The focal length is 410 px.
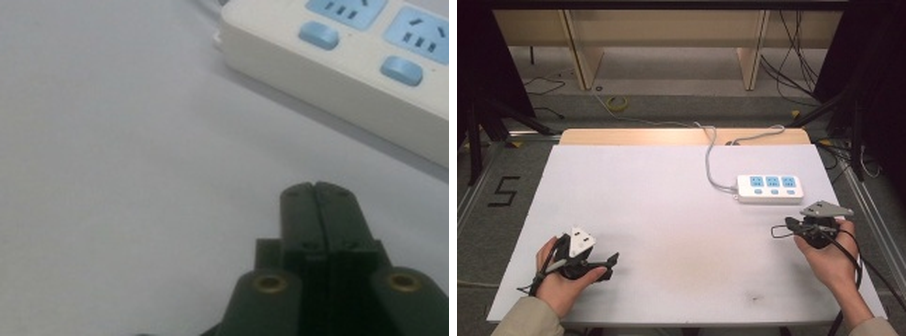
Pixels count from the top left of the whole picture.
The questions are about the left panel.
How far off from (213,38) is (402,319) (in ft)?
0.666

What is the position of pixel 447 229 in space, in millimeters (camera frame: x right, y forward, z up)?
(96, 163, -26)

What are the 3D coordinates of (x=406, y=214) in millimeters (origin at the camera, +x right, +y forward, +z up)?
(79, 168, -20)

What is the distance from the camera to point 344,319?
7.6 centimetres

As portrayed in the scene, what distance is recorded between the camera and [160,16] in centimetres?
24.6

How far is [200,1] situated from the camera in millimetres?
255

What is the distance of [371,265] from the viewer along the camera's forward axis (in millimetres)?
76

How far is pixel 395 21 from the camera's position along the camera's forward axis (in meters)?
0.196

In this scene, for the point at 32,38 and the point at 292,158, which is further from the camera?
the point at 32,38

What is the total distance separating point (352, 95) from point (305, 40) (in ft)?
0.110

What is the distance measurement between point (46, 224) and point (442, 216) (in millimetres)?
165

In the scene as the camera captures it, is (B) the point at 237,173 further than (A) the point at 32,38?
No

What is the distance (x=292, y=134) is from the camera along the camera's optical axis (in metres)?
0.195

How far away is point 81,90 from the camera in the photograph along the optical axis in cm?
21.3

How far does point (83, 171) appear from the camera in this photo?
0.185 meters

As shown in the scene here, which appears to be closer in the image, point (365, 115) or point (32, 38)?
point (365, 115)

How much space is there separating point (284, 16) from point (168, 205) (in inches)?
4.20
